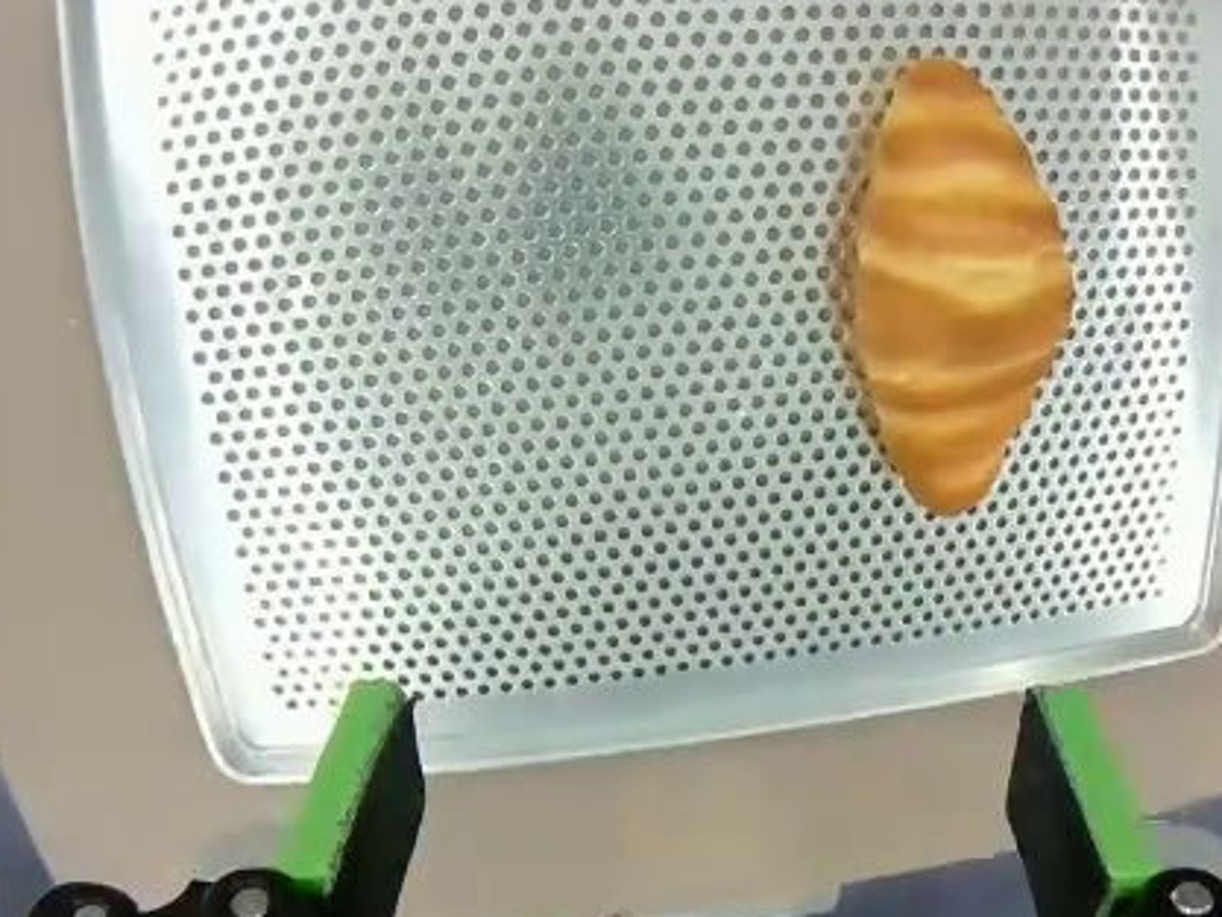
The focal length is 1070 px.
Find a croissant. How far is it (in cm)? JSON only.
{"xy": [953, 282], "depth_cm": 30.2}
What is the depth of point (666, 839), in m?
0.409
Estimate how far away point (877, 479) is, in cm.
36.9
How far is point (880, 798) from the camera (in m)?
0.418
